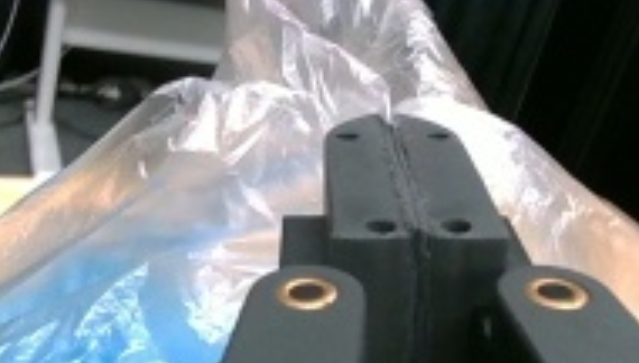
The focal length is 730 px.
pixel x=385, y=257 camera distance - 3 in
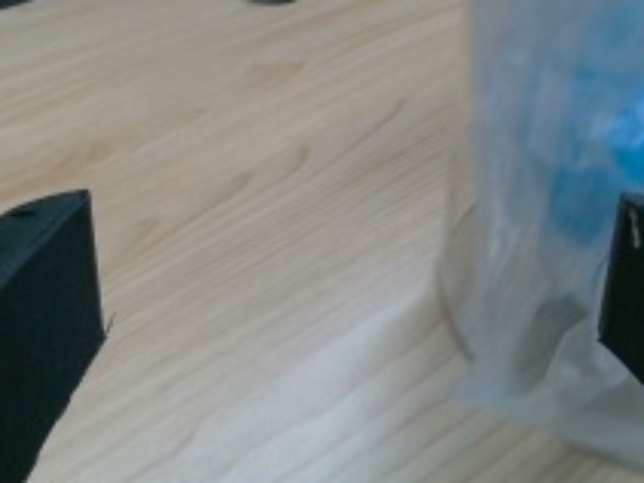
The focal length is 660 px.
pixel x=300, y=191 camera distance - 12 in
